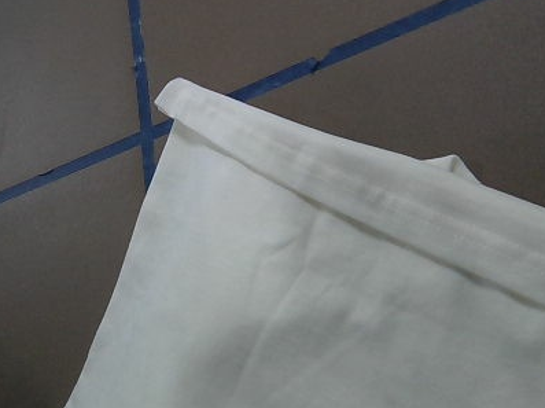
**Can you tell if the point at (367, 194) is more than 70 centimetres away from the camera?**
no

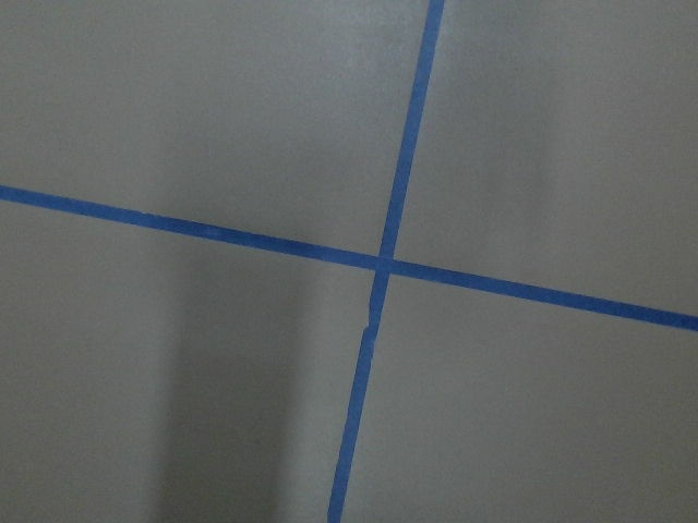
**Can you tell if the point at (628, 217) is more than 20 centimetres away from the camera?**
yes

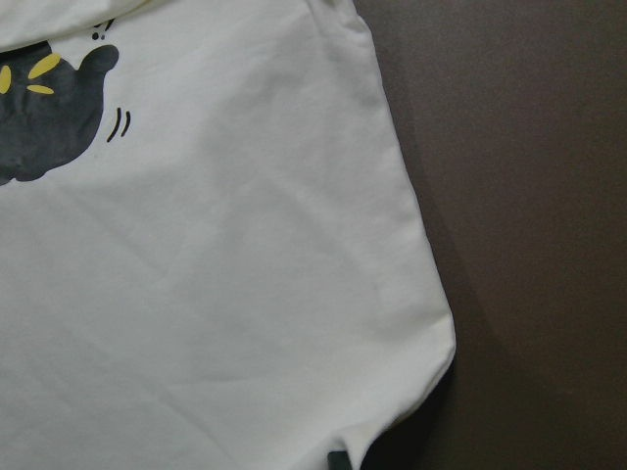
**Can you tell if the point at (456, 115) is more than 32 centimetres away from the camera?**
no

